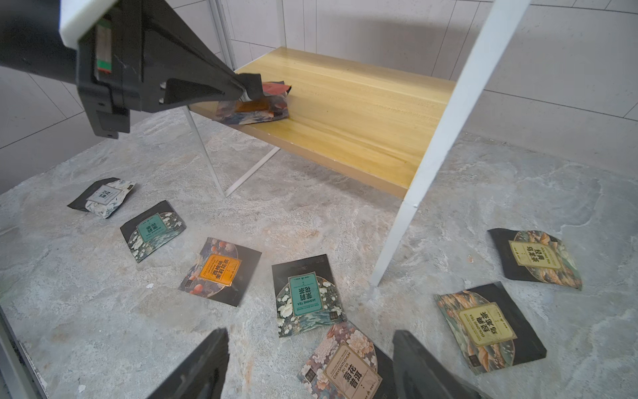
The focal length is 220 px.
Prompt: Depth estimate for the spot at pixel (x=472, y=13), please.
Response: about 396 mm

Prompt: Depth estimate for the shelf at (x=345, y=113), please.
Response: about 241 mm

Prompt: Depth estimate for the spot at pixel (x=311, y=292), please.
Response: about 289 mm

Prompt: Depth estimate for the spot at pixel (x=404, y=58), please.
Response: about 490 mm

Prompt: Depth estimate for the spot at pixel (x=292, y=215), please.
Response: about 372 mm

